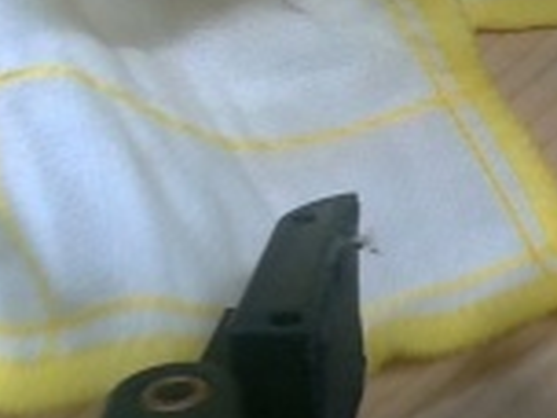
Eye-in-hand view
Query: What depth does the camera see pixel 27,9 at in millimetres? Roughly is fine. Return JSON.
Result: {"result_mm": 121}
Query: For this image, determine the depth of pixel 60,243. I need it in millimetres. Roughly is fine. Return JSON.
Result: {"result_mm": 105}
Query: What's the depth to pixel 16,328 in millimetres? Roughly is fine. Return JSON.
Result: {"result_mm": 113}
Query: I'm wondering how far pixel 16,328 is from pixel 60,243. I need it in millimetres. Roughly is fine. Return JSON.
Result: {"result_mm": 16}
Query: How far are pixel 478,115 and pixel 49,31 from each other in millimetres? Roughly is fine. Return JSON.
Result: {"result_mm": 69}
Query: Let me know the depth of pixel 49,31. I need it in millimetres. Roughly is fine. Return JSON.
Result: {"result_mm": 119}
